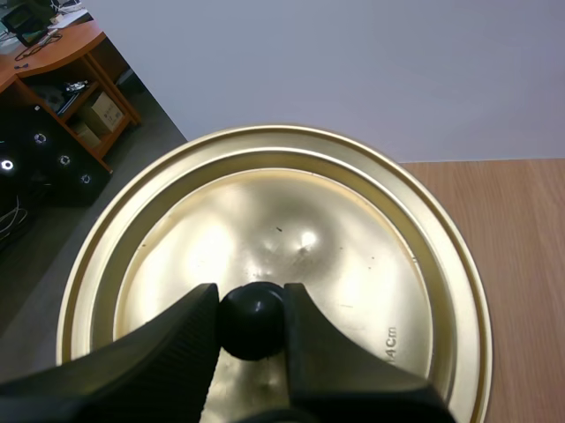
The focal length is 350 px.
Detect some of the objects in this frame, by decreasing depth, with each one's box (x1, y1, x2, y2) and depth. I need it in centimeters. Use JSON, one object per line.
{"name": "cardboard box", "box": [78, 92, 124, 137], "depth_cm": 203.2}
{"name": "cardboard box", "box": [72, 122, 101, 149], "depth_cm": 199.7}
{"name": "black monitor", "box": [2, 0, 55, 47], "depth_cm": 192.1}
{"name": "black cable", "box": [14, 33, 63, 62], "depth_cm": 177.7}
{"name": "brown wooden desk", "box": [0, 21, 141, 170], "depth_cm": 156.3}
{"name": "brown wooden desk", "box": [405, 160, 565, 423], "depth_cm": 42.8}

